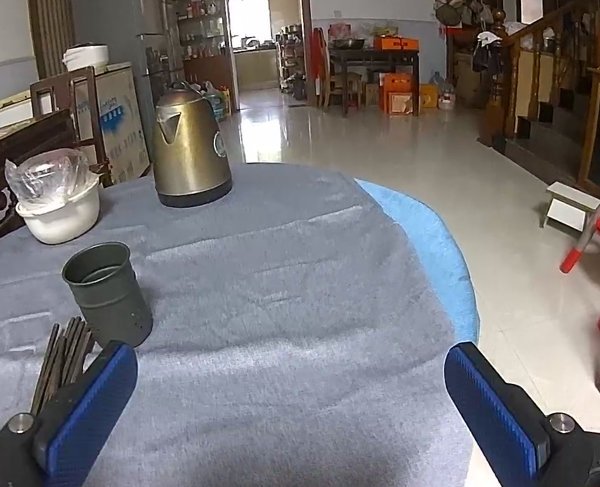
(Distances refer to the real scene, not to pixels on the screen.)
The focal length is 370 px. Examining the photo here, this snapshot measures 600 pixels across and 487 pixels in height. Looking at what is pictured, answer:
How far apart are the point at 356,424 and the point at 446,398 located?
0.085 metres

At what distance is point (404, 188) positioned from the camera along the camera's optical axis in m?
2.131

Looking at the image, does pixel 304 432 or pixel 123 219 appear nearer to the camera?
pixel 304 432

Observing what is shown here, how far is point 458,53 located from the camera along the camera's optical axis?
4.066 metres

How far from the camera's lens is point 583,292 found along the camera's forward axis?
3.956 ft

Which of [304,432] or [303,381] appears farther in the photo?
[303,381]

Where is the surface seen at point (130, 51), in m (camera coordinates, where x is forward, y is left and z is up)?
(2.409, 1.315, 1.499)

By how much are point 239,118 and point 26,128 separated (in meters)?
3.471

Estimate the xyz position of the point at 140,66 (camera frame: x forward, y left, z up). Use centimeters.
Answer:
(248.4, 124.2, 137.8)

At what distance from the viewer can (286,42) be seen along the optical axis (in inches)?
167.38

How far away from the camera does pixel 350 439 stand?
0.277m

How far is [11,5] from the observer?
145.8 centimetres

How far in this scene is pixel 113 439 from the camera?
0.900 ft

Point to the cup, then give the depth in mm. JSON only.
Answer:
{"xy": [108, 293], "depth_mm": 332}

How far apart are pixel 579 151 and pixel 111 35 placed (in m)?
3.511

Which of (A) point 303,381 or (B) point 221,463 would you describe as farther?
(A) point 303,381

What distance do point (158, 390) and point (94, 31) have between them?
10.031 ft

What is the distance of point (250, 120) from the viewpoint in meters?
3.914
